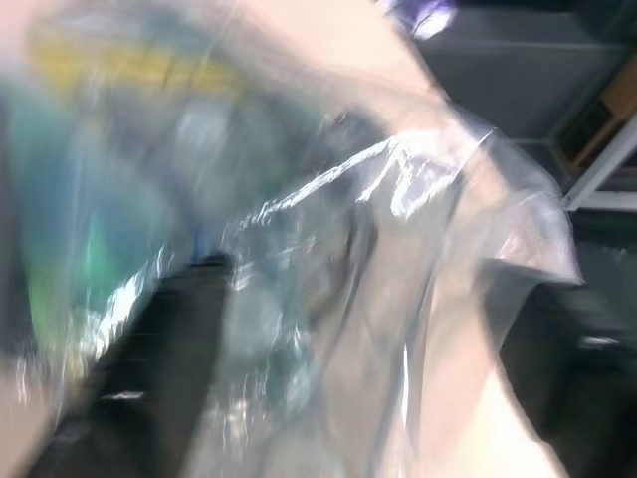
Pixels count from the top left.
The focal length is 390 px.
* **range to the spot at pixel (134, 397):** 56 millimetres.
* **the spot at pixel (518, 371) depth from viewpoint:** 81 millimetres.
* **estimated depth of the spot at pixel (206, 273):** 87 millimetres.
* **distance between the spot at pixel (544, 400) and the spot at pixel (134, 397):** 72 millimetres.
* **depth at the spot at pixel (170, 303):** 69 millimetres.
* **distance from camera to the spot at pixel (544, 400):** 74 millimetres.
